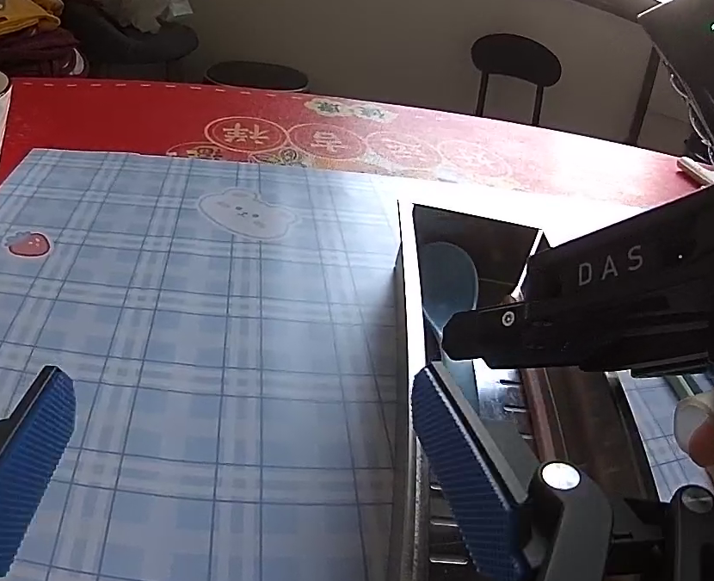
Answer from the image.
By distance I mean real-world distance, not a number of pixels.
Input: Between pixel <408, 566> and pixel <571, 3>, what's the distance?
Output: 150.3 centimetres
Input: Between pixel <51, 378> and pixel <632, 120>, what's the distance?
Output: 175.2 centimetres
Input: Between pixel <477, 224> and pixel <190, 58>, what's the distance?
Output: 107.4 centimetres
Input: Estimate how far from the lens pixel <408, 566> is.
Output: 12.7 centimetres
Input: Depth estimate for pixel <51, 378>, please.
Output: 9.2 centimetres
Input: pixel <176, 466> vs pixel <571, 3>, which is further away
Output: pixel <571, 3>
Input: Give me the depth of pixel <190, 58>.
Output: 112.7 centimetres
